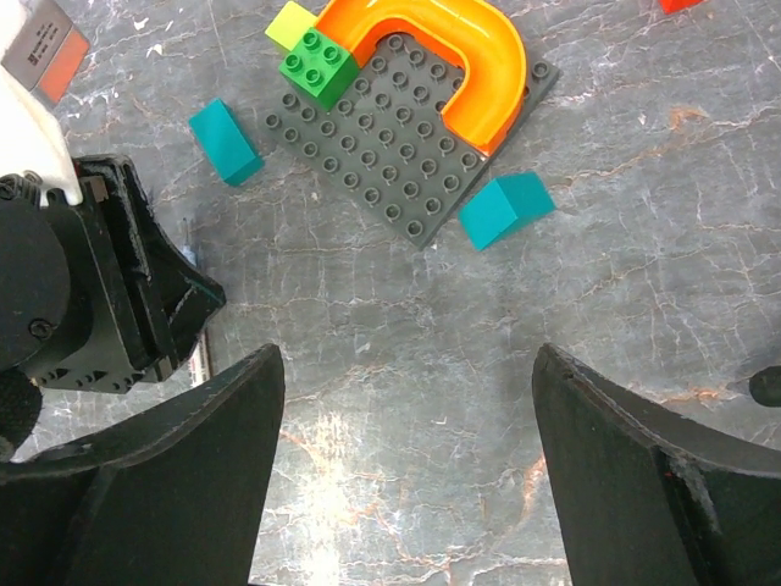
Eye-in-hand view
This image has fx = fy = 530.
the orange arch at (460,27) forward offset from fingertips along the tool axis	8 inches
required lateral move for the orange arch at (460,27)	right
